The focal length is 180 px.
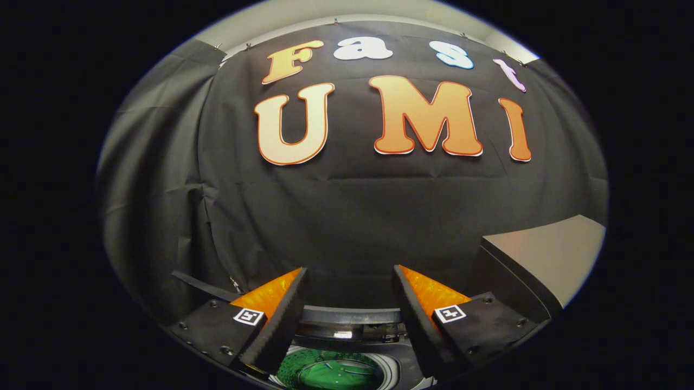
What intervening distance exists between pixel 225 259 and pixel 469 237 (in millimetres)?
954

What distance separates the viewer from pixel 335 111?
49.2cm

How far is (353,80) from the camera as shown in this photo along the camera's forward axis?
1.528 ft

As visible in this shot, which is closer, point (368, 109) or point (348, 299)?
point (368, 109)

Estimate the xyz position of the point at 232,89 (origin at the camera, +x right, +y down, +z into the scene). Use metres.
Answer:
(-0.579, -0.626, 0.530)

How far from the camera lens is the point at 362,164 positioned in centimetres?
51.3

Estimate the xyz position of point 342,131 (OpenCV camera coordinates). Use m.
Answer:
(-0.029, -0.245, 0.502)

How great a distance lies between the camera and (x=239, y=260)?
61.2cm

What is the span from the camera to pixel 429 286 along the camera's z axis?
105 millimetres

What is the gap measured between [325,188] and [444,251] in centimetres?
47.1

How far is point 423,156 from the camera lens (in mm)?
482

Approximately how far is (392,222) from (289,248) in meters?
0.382

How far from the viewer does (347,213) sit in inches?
21.63

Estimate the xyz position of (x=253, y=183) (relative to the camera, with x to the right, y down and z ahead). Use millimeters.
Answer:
(-367, -78, 590)

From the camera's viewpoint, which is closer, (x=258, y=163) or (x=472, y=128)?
(x=472, y=128)

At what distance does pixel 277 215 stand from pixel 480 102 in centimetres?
89.3

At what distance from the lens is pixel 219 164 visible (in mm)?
565

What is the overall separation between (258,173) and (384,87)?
21.82 inches

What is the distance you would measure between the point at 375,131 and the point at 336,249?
451mm

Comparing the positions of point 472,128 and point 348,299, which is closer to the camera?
point 472,128

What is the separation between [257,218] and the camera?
611mm
